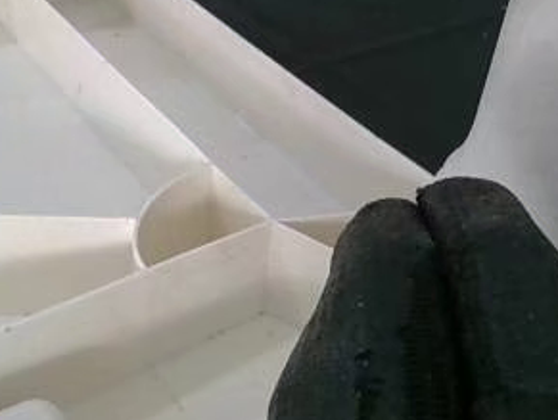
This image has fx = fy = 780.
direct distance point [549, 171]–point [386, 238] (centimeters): 10.6
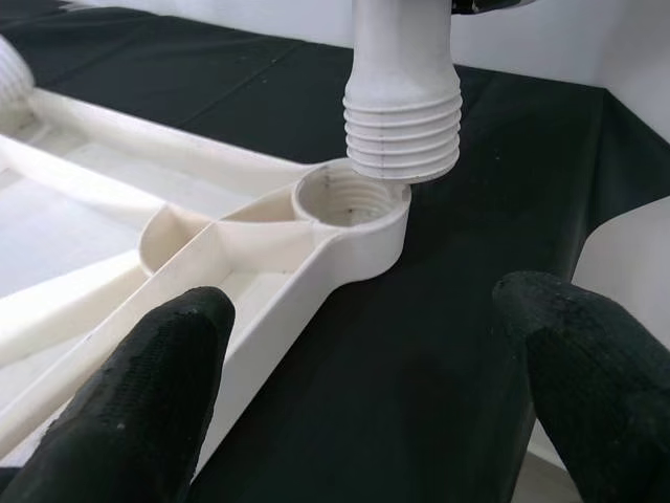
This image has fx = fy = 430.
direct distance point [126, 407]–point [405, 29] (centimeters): 18.4
